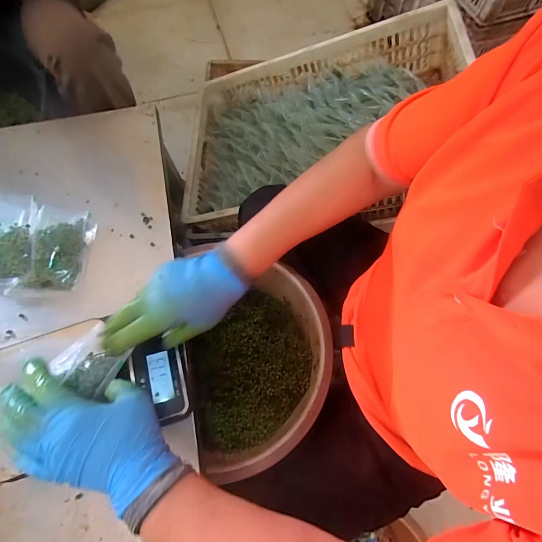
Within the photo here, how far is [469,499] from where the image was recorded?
20.0 centimetres

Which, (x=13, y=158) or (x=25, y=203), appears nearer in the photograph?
(x=25, y=203)

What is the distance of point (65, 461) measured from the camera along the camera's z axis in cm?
29.1

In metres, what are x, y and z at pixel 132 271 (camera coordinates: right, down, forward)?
(-0.212, 0.000, 0.495)

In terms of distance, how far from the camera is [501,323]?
162 millimetres

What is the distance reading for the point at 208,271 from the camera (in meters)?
0.330

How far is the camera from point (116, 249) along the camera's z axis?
500mm

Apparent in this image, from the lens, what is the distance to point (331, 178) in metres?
0.348

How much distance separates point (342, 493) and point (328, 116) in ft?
2.423

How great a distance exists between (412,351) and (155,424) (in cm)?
25.3

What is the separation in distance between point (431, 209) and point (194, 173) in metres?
0.648

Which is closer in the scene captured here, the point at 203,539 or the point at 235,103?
the point at 203,539

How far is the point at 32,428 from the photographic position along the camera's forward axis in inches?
11.84

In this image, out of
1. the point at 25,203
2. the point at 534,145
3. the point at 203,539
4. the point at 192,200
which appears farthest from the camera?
the point at 192,200

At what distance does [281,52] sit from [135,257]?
145.3 cm

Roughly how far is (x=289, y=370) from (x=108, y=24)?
59.96 inches

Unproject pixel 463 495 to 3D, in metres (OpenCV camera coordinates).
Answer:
(0.131, 0.152, 0.206)

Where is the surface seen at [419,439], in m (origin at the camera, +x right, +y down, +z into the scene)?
(0.128, 0.144, 0.260)

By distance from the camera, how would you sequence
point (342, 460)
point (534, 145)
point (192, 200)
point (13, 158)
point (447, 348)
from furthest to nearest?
point (192, 200) > point (13, 158) > point (342, 460) > point (447, 348) > point (534, 145)

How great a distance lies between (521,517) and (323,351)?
0.354m

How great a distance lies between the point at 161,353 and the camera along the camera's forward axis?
42.1 centimetres

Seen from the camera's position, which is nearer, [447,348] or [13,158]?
[447,348]

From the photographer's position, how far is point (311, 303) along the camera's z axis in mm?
536
